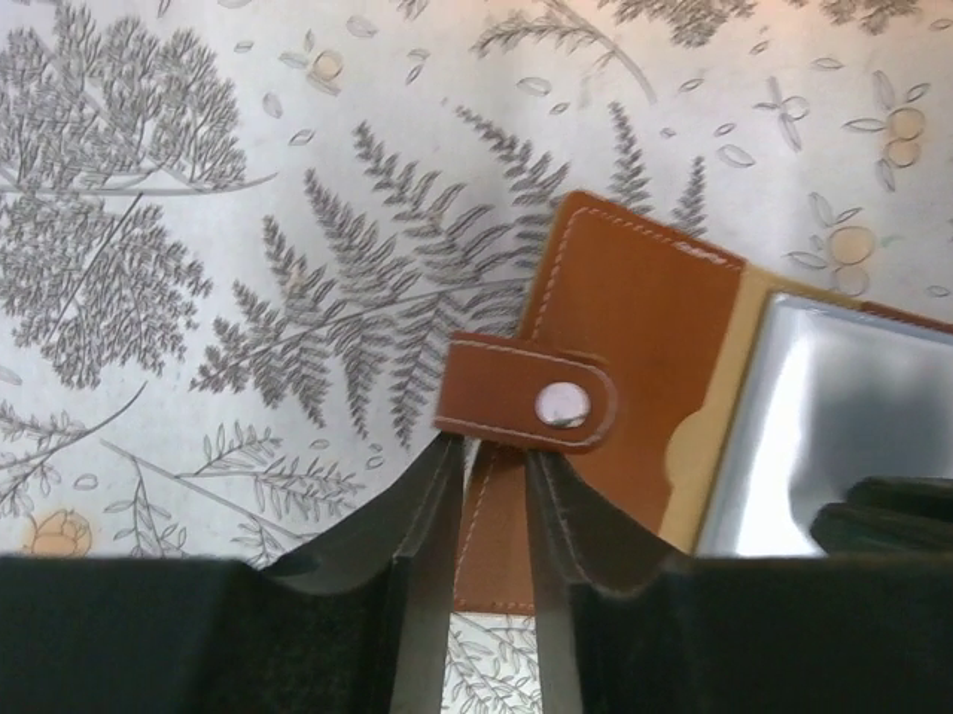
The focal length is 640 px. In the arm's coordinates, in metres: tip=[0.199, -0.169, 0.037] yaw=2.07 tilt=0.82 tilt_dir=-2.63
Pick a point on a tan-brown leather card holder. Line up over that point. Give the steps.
Tan-brown leather card holder: pixel (644, 311)
Going straight down, the gripper lands at: (495, 444)
Offset right in the picture ≈ 0.036 m
Offset up in the picture ≈ 0.031 m
Picture right, in the arm's axes = (cos(yaw), sin(yaw)) = (cos(2.07), sin(2.07)) = (-0.479, 0.878)
Picture up, in the arm's axes = (-sin(yaw), cos(yaw)) = (-0.878, -0.479)
Move = offset right × picture right + offset up × picture up = 0.036 × (-0.479, 0.878) + 0.031 × (-0.878, -0.479) = (-0.044, 0.017) m
Target = tip + move = (0.199, -0.169) + (-0.044, 0.017) = (0.155, -0.152) m
Length of the move = √((-0.044)² + 0.017²) = 0.047 m
Lined up already (within 0.02 m)? 0.047 ≥ 0.02, so no
